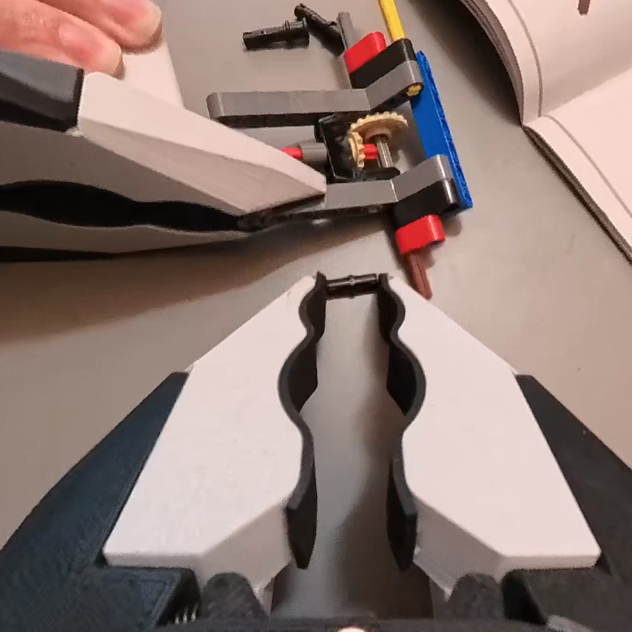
Need to know how much deeper pixel [488, 466] is than pixel [582, 629]. Round it.
Answer: 2 centimeters
Give me the range from the camera to pixel [89, 53].
(A) 23 centimeters
(B) 12 centimeters
Answer: (B)
How far is pixel [101, 384] from where the picture was taken?
(A) 26 centimeters
(B) 15 centimeters
(C) 9 centimeters
Answer: (B)
